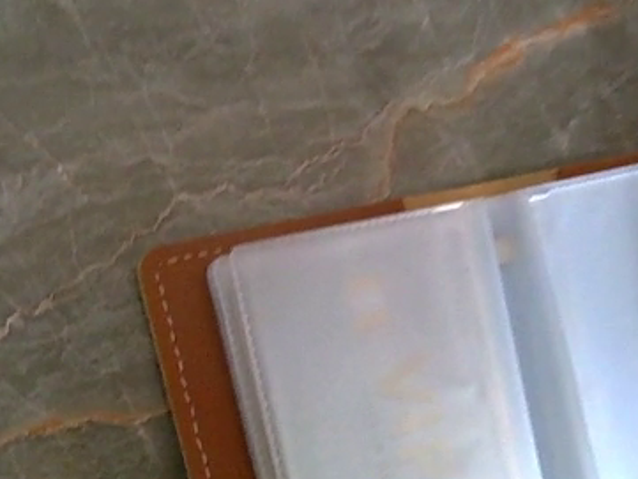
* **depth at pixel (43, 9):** 137 mm
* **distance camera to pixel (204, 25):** 148 mm
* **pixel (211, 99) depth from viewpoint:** 146 mm
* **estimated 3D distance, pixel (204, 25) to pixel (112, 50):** 20 mm
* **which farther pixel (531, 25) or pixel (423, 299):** Pixel (531, 25)
